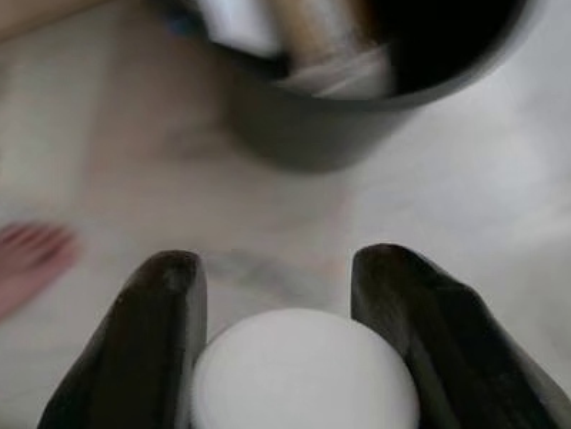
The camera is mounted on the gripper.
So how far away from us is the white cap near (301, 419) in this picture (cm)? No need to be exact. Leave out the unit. 7
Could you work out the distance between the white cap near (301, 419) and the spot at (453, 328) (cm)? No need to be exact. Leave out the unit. 2
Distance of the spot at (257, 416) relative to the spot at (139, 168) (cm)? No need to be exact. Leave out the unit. 70
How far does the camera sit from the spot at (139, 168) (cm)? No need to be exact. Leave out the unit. 74
